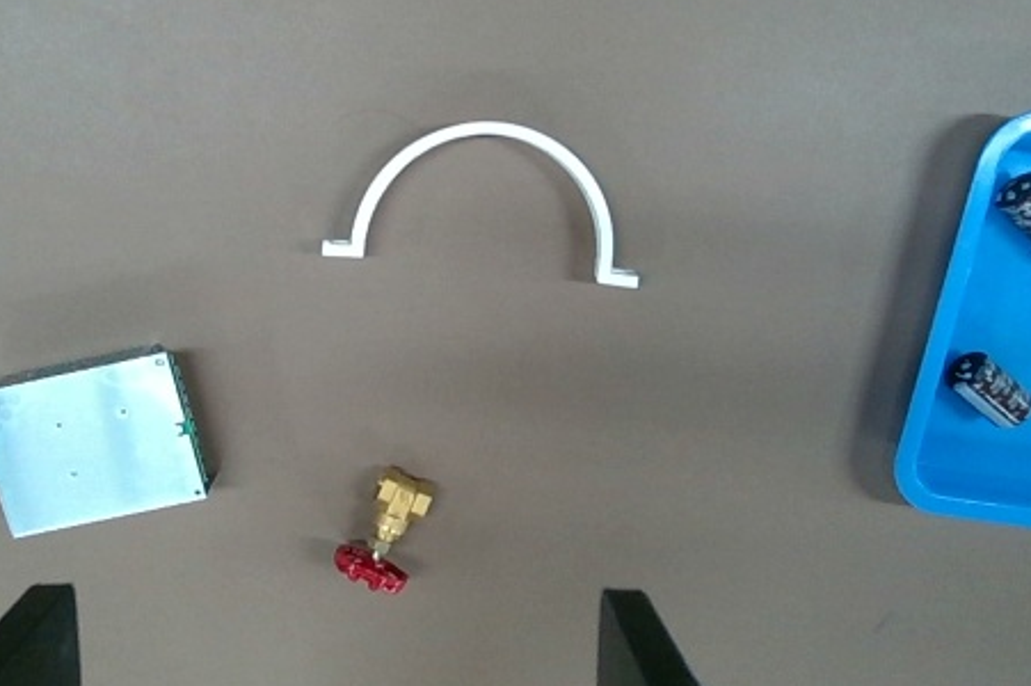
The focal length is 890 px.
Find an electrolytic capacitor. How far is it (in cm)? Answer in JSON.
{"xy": [977, 378], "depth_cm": 56.4}
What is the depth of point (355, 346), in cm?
58.1
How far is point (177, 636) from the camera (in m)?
0.619
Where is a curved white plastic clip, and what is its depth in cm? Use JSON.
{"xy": [337, 248], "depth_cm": 54.3}
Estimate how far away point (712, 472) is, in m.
0.604
